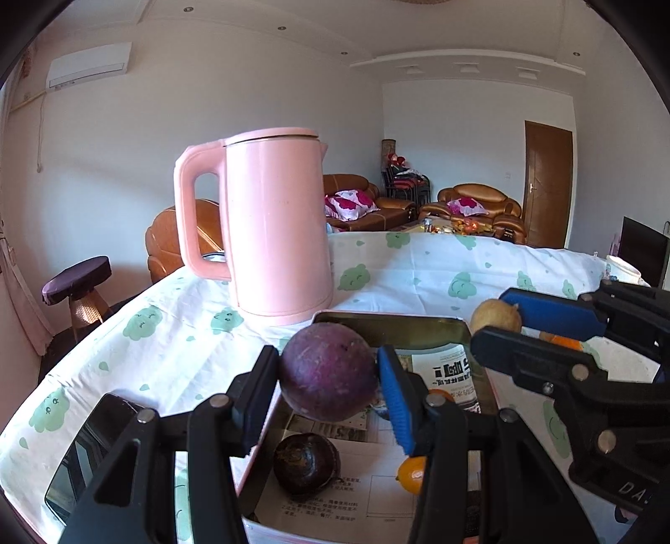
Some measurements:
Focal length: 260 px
can see the open box = yes
the pink kettle distance from lens = 26.6 cm
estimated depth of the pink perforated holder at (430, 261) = not in the image
range delta the spot at pixel (397, 459) minus the dark wrinkled fruit at (306, 465) = 2.3 cm
pixel of the round purple fruit = (329, 373)
